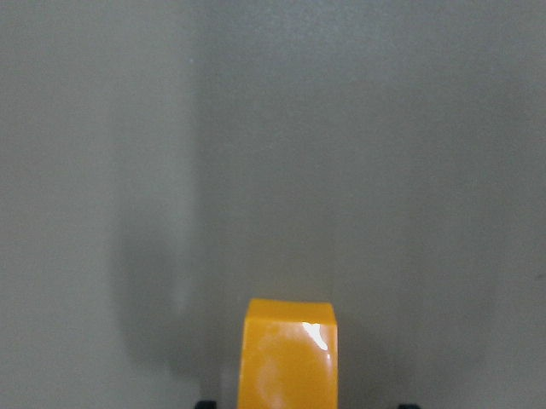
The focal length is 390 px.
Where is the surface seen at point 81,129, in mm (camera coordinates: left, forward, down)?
(71, 145, -27)

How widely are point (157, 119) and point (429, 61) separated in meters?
0.10

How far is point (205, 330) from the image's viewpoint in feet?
0.50

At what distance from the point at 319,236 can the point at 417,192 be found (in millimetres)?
39

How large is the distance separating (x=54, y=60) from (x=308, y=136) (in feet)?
0.32

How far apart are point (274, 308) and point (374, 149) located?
0.221ft

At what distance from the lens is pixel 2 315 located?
0.506ft

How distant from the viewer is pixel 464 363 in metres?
0.15

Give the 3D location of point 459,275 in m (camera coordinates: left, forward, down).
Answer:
(-0.068, 0.145, 0.027)

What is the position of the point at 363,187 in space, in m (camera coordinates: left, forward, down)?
(-0.032, 0.143, -0.006)

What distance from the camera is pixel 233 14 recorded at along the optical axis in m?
0.14

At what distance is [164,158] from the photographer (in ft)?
0.48

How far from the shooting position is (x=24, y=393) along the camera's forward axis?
0.516 ft

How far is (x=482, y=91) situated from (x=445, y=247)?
0.06m

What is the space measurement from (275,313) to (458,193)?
78mm

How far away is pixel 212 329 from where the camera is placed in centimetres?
15.1

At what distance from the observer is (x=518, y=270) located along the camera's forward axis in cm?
14.4

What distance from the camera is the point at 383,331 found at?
0.15 meters
